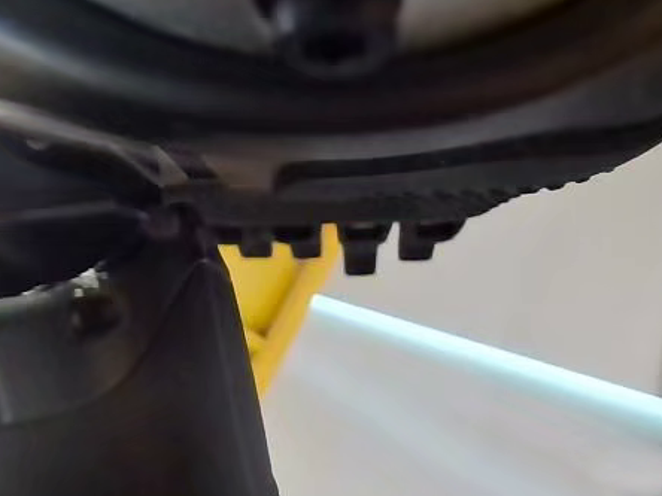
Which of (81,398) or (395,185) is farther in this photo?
(395,185)

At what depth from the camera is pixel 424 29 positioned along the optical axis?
2.27 inches

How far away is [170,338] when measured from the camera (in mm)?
61

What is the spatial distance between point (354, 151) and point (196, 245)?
0.098 feet

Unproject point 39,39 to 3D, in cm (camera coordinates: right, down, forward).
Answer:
(-3.4, -2.5, 5.2)

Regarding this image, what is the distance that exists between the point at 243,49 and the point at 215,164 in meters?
0.016

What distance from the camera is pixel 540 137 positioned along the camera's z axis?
6.8cm

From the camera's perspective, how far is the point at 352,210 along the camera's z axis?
7.8 cm

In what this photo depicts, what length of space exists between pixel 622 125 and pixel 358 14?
4.2 centimetres

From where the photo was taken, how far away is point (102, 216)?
0.225 ft

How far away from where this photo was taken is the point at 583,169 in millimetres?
75

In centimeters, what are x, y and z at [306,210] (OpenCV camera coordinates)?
(-0.4, -0.6, 7.7)

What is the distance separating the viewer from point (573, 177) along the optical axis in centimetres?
7.7

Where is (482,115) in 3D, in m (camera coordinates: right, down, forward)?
(0.020, -0.017, 0.063)

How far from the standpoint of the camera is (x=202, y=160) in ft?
0.211

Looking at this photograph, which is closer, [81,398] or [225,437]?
[81,398]

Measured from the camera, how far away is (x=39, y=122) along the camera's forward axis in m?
0.058

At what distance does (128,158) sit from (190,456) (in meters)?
0.044
